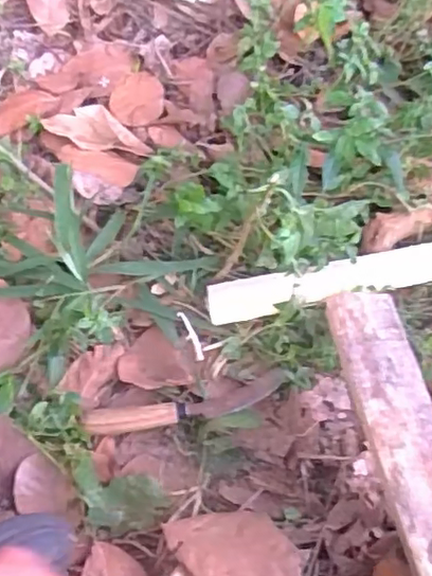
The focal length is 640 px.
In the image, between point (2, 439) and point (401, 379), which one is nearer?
point (401, 379)

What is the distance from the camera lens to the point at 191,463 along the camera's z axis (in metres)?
0.565

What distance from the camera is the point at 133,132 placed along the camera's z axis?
2.727 ft

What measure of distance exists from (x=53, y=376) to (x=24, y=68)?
0.468 meters

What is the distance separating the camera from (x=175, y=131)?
2.732 ft

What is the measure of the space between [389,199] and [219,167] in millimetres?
195

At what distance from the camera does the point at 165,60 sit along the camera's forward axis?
0.918m

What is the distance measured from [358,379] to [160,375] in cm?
21.1

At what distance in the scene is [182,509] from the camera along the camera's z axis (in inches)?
20.55

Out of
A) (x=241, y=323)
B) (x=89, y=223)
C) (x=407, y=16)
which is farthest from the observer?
(x=407, y=16)

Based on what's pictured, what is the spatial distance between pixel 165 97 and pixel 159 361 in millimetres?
395

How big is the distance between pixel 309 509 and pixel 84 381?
0.249 m

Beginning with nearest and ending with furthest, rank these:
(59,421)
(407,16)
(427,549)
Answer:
(427,549)
(59,421)
(407,16)

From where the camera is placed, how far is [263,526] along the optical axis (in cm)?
49.4

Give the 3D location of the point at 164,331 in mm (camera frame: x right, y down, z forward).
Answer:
(-51, 45, 649)

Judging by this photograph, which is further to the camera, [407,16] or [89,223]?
[407,16]

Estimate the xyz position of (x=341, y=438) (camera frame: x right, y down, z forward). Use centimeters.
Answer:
(11.6, 14.0, 58.1)

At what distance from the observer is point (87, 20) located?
953 mm

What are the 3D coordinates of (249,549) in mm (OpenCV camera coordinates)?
(25, 201, 479)

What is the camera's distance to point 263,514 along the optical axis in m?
0.511

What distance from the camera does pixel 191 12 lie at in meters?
0.974

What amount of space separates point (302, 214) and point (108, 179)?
26.0 cm

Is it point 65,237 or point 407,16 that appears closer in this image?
point 65,237
